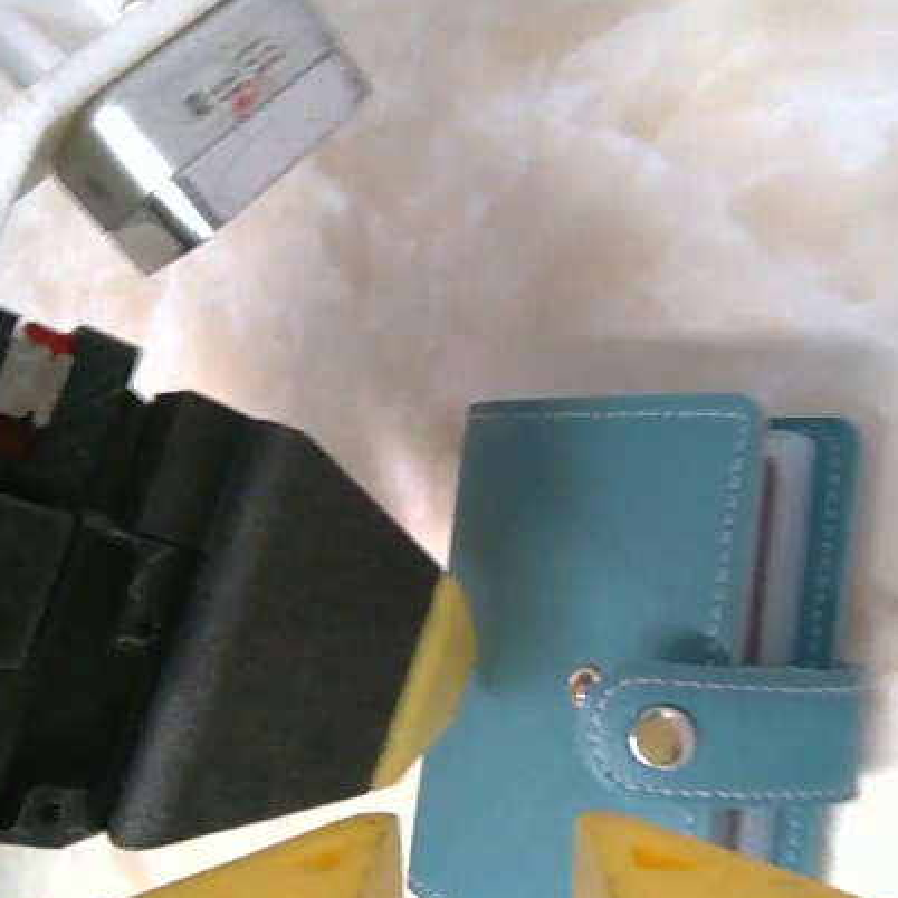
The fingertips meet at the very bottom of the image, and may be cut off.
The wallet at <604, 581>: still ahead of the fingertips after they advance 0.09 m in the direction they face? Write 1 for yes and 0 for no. 0
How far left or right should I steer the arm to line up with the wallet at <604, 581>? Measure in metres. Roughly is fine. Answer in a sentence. With respect to the gripper tips, the lateral displacement of the wallet at <604, 581> is 0.02 m to the right.
